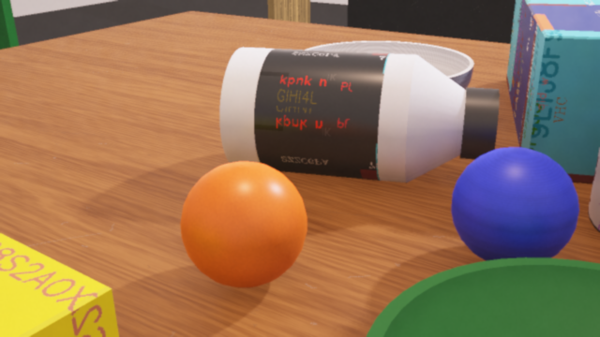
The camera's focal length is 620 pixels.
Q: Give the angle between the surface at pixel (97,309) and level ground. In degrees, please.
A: 90
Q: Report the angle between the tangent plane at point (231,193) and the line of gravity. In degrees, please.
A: 54
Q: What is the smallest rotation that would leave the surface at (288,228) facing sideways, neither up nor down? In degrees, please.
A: 14
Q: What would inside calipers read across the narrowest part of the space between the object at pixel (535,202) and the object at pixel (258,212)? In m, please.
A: 0.049
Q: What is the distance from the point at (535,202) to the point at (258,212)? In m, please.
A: 0.083
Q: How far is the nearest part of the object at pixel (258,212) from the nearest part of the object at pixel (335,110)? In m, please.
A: 0.046
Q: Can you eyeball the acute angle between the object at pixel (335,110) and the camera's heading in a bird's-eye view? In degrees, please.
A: 75
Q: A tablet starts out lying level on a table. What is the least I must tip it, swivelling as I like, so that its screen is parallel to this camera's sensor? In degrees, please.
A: 67
